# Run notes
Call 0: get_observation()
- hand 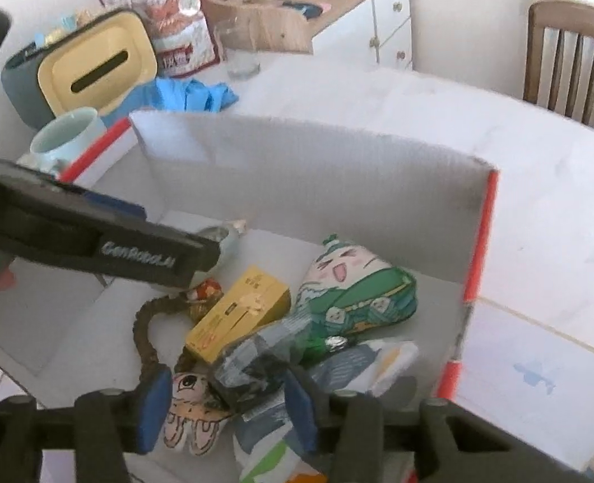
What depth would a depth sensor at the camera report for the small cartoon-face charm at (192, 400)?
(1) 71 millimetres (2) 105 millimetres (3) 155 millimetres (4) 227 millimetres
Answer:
4
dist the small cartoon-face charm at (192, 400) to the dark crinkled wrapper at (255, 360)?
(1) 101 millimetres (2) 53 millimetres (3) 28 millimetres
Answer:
2
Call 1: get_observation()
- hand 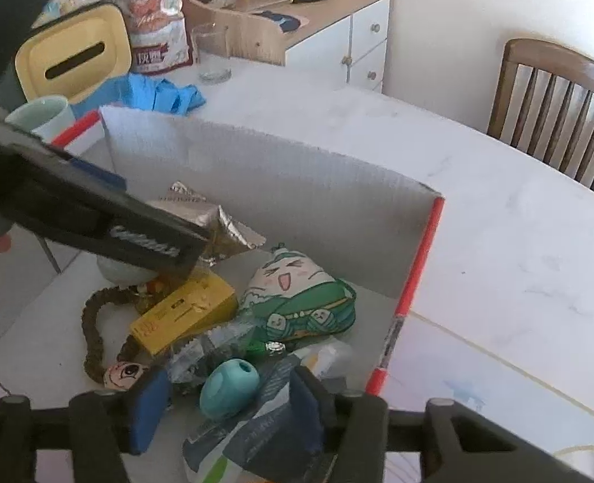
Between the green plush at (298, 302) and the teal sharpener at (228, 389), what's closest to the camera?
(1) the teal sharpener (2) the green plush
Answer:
1
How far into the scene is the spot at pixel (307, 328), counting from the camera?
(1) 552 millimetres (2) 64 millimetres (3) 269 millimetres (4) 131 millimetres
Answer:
3
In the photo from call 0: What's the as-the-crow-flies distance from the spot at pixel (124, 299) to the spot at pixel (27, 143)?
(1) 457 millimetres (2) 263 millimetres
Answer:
1
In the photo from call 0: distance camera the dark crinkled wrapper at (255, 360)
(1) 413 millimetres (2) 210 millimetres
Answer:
2
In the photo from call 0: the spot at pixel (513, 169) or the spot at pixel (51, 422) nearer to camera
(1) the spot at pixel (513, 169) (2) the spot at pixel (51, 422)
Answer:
2
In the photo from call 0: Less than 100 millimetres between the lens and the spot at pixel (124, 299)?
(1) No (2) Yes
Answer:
1
